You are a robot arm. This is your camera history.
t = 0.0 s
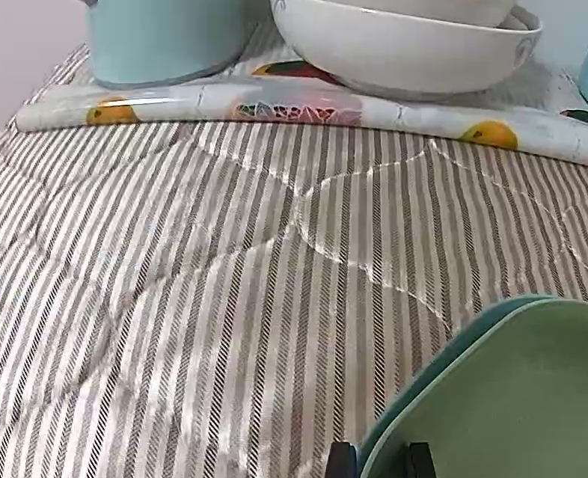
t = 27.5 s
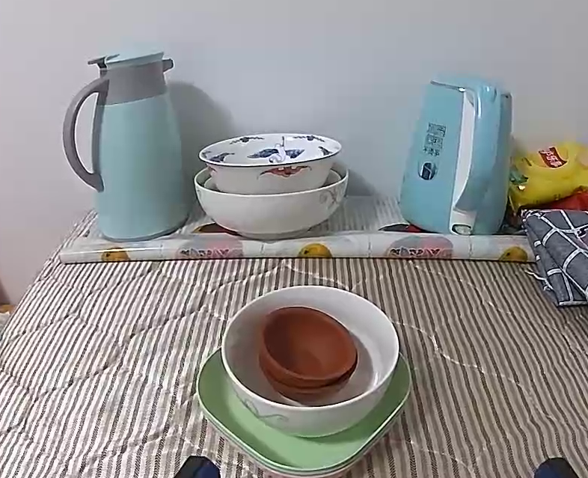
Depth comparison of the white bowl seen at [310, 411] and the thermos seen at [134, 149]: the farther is the thermos.
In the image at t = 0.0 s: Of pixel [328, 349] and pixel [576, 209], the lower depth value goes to pixel [328, 349].
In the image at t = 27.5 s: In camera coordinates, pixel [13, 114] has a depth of 65.3 centimeters.
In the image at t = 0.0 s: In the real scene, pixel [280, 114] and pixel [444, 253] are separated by 13.6 centimeters, point to point.
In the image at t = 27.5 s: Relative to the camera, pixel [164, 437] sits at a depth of 32.8 centimeters.
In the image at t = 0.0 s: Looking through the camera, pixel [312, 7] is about 25.0 centimeters away.
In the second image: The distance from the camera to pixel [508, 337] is 41.7 centimeters.
